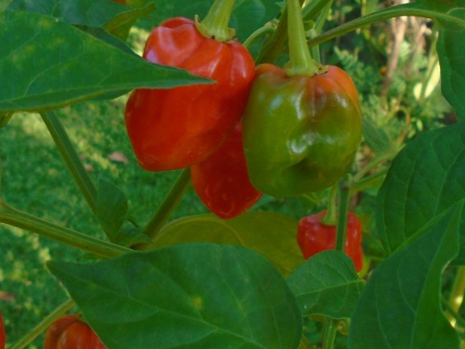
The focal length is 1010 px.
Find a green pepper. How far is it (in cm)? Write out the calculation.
Position in the image: (300, 130)
Edge pixels: (274, 196), (329, 66)
Span in the image = √((329 − 274)² + (196 − 66)²) = 141 px
True span ≈ 4.3 cm
Depth = focal length × true span ÷ span in the image = 1010 × 4.3 ÷ 141 = 30.8 cm
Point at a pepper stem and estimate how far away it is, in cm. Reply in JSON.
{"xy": [296, 21], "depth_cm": 30.9}
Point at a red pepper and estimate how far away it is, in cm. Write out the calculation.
Position in the image: (189, 105)
Edge pixels: (155, 169), (215, 40)
Span in the image = √((215 − 155)² + (169 − 40)²) = 142 px
True span ≈ 4.4 cm
Depth = focal length × true span ÷ span in the image = 1010 × 4.4 ÷ 142 = 31.3 cm
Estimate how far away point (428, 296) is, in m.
0.237
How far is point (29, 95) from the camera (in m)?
0.228
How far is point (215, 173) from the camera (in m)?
0.351
